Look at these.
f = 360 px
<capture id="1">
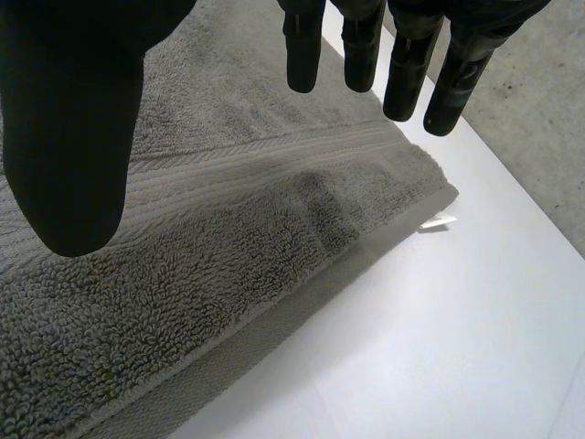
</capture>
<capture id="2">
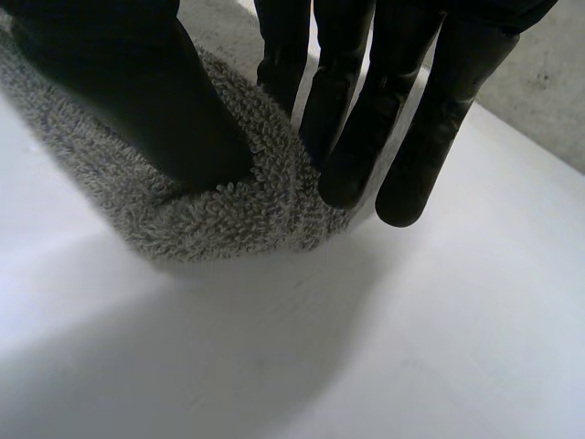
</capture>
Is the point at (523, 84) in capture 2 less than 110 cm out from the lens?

yep

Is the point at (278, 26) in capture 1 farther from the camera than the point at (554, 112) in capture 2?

nope

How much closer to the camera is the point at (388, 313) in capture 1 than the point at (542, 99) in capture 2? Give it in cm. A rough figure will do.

32 cm

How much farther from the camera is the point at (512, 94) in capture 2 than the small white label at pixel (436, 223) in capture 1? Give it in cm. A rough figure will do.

25 cm

